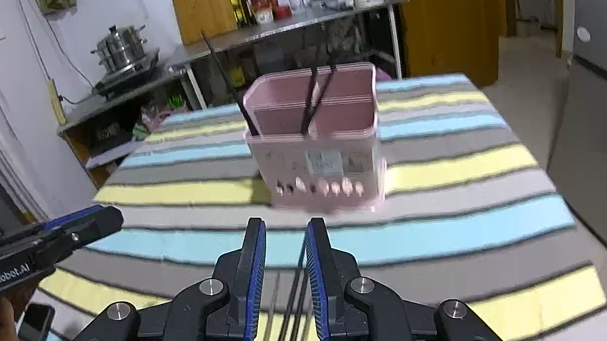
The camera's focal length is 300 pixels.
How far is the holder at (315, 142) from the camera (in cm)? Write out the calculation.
Real span ≈ 14.1 cm
Edge pixels: (248, 145), (378, 132)
Span in pixels = √((378 - 248)² + (145 - 132)²) = 131 px
Depth = focal length × real span / span in pixels = 300 × 14.1 / 131 = 32.3 cm
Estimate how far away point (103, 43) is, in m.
1.22
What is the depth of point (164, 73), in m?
1.28
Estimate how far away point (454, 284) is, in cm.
22.8
